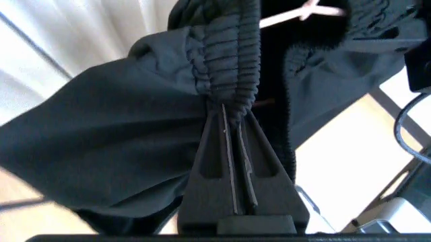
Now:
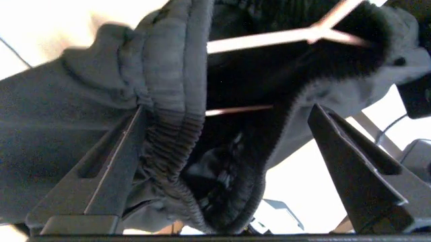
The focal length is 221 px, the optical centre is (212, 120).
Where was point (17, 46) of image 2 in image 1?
[32, 36]
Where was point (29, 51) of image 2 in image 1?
[44, 40]
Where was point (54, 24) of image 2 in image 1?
[65, 11]
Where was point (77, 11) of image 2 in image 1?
out of view
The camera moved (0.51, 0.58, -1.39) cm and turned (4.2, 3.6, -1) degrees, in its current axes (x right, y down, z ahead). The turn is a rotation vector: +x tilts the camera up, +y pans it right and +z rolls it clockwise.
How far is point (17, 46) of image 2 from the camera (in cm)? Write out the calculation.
In image 1: (32, 36)
Lens distortion: small
With the camera's turn undone = (32, 36) rotated by (-4.2, -3.6, 1) degrees = (14, 47)
Parallax in x = 14 − 17 = -3 px, too small to triangulate
Estimated depth ≈ 60.3 cm
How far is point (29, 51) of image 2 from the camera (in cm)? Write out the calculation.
In image 1: (44, 40)
Lens distortion: small
With the camera's turn undone = (44, 40) rotated by (-4.2, -3.6, 1) degrees = (27, 51)
Parallax in x = 27 − 29 = -2 px, too small to triangulate
Estimated depth ≈ 63.3 cm
